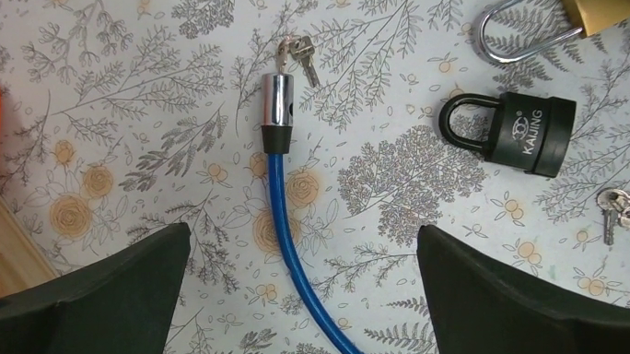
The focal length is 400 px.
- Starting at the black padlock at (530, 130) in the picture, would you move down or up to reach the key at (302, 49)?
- Up
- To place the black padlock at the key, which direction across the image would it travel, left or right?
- Left
